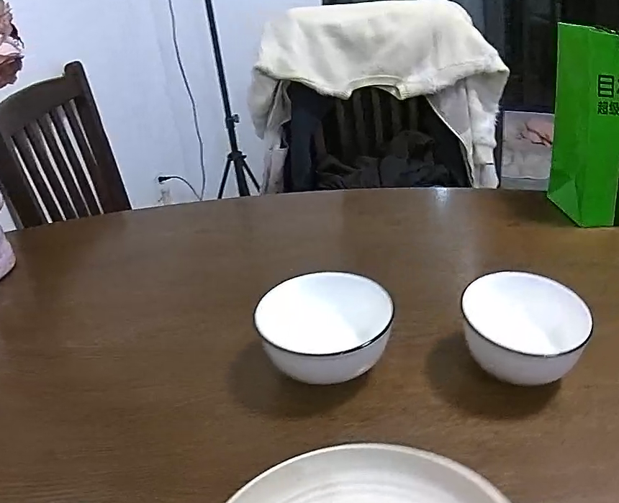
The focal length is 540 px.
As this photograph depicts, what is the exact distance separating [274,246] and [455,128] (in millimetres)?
955

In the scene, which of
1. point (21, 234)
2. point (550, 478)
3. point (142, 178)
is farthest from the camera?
point (142, 178)

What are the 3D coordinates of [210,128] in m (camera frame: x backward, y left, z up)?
(-1.889, 0.345, 0.455)

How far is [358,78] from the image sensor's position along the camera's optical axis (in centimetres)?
142.0

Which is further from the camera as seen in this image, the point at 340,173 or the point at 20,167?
the point at 340,173

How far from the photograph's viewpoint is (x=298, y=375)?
0.426 metres

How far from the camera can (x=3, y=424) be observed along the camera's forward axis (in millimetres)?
441

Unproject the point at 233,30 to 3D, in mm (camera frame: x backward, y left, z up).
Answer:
(-1772, 248, 795)

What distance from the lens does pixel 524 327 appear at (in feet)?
1.538

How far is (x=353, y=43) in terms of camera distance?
1.378 metres

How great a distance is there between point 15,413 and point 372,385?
1.142 ft

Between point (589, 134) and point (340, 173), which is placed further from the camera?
point (340, 173)

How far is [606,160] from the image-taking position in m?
0.648

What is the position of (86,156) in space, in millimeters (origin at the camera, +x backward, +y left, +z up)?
(-1229, 533, 256)

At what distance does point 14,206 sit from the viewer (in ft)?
3.122

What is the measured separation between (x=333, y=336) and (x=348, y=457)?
16.8 centimetres

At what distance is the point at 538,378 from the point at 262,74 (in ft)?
3.889

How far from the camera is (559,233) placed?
2.213ft

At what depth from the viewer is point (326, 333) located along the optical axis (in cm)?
49.0

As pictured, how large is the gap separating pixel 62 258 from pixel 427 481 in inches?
24.78

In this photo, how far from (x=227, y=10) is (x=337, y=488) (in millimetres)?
1766

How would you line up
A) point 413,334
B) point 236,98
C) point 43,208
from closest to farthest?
point 413,334 < point 43,208 < point 236,98

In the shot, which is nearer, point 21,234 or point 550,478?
point 550,478
